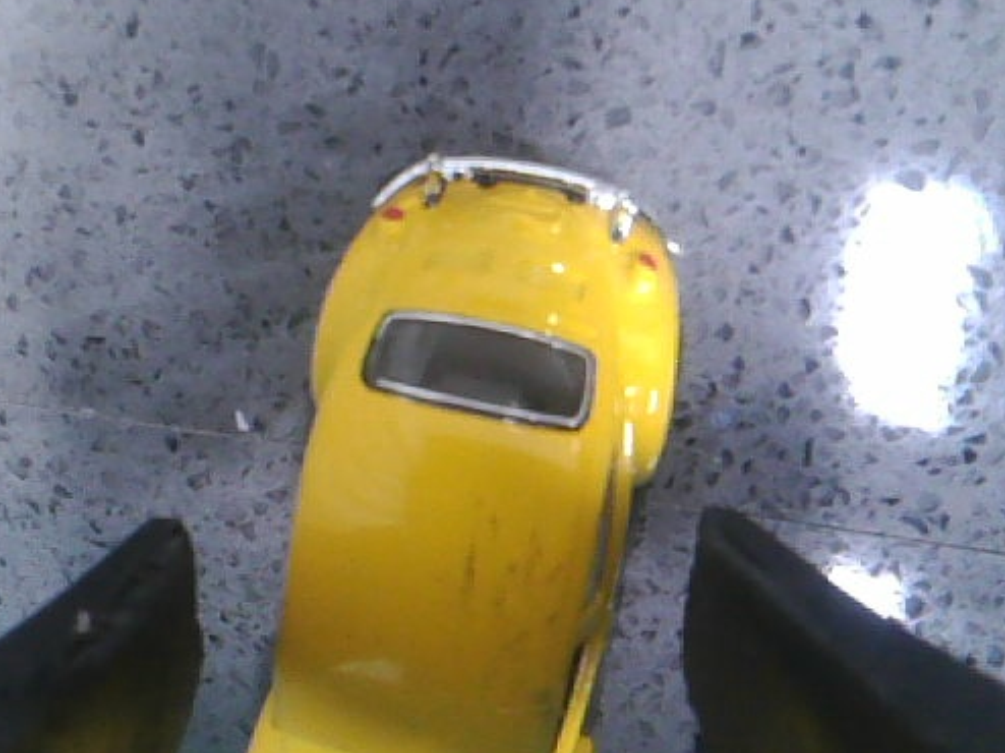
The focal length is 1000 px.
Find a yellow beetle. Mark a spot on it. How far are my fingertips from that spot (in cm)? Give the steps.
Where the fingertips would meet: at (429, 635), depth ≈ 11.6 cm
Yellow beetle: at (497, 349), depth ≈ 10.5 cm
Ahead = object depth - fingertip depth = 10.5 - 11.6 = -1.1 cm
Right of the fingertips ≈ 0.7 cm
Down from the fingertips ≈ -3.3 cm
Straight-line distance = sqrt(ahead^2 + right^2 + down^2) = sqrt((-1.1)^2 + 0.7^2 + (-3.3)^2) = 3.5 cm
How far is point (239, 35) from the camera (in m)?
0.141
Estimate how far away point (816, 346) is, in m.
0.132
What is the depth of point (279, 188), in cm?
14.3
